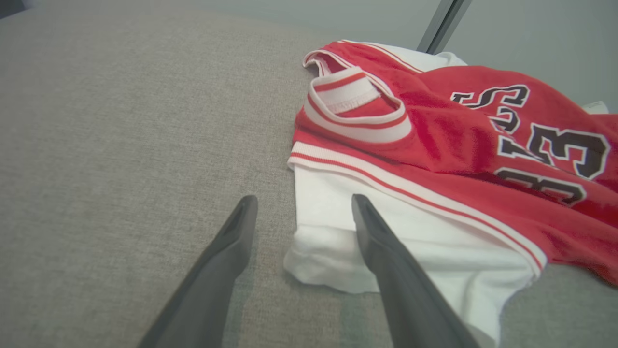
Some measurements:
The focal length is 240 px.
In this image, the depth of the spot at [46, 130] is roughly 0.14 m.
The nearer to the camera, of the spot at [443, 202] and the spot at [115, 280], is the spot at [115, 280].
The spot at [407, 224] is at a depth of 0.13 m.
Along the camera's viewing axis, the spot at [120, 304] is 0.10 m out.
